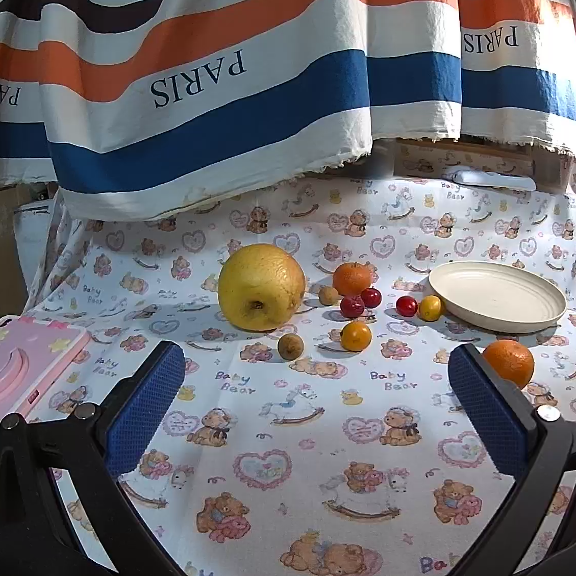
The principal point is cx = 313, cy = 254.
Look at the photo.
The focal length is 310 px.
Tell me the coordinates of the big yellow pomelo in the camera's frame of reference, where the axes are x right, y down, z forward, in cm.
(-4.8, 3.1, 28.4)
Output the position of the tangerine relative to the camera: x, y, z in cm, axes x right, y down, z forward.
(4.9, 3.2, 39.1)
